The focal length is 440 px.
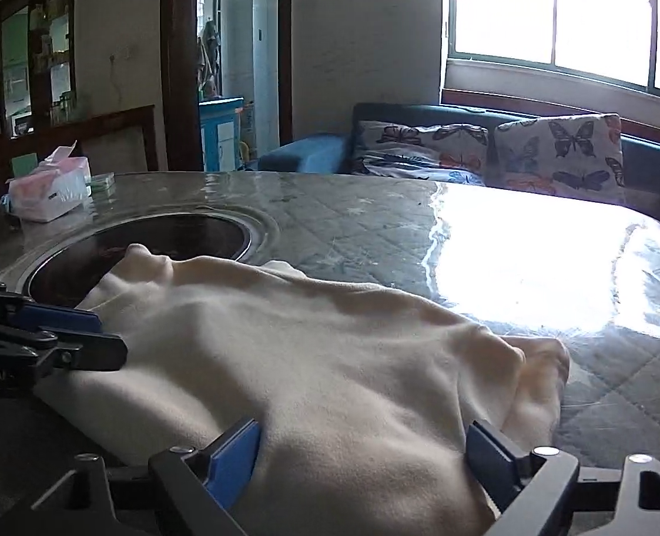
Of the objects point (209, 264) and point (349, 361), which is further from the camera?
point (209, 264)

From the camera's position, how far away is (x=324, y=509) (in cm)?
11.5

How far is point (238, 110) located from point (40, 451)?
375.7 centimetres

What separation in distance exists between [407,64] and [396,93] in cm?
16.4

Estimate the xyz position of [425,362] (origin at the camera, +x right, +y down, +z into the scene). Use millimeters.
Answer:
(42, 41, 185)

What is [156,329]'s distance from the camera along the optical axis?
8.67 inches

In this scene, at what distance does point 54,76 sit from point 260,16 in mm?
2094

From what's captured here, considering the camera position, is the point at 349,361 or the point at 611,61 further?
the point at 611,61

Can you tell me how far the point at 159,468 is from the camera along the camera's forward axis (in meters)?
0.080

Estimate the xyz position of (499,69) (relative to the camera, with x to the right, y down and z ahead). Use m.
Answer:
(1.001, -1.253, 2.347)

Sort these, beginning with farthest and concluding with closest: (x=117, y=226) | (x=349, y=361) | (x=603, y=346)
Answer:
(x=117, y=226) → (x=603, y=346) → (x=349, y=361)

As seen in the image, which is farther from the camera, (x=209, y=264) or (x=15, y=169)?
(x=15, y=169)

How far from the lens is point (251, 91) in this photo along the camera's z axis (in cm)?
415.3

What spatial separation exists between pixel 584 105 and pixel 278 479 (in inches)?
112.20

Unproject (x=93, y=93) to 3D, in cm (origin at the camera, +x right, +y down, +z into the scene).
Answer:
(-159.2, -121.2, 246.2)

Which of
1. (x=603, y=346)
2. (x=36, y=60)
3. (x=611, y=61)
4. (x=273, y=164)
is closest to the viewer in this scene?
(x=603, y=346)

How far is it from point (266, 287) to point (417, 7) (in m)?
2.095

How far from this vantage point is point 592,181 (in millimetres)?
1652

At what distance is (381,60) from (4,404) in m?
2.162

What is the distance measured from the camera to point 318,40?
2.038 metres

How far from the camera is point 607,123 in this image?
5.260 ft

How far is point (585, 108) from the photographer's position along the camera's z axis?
88.29 inches

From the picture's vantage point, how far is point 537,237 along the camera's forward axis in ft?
1.341
